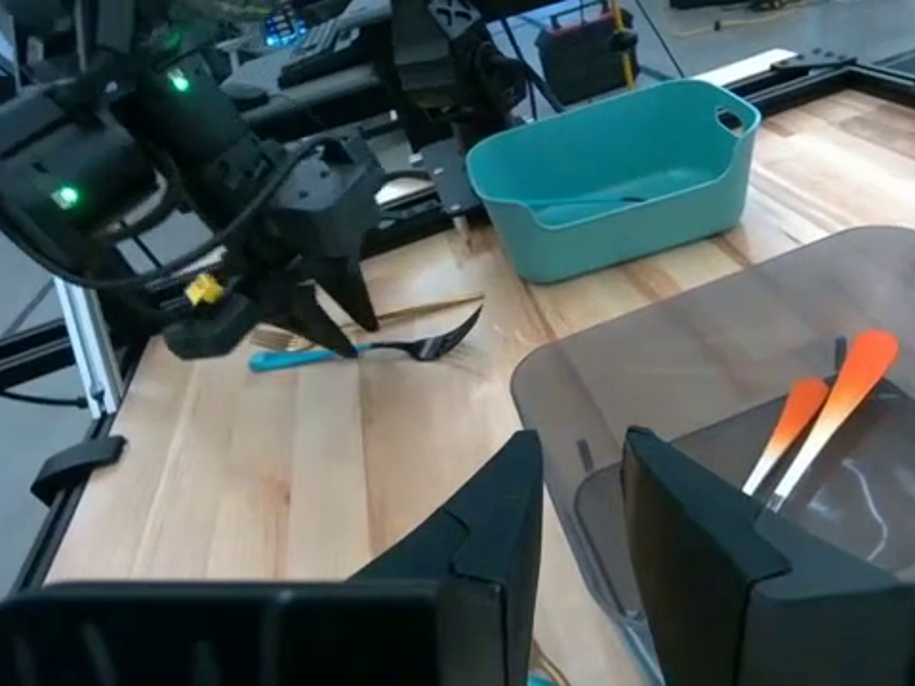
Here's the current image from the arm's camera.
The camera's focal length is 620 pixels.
Prompt: Tell me which way, left or right, the TCP should go for the grey tray at (x=835, y=338).
Response: right

Prompt: Give me the depth of the grey tray at (x=835, y=338). Give it in cm. Leave out the unit.
Response: 32.2

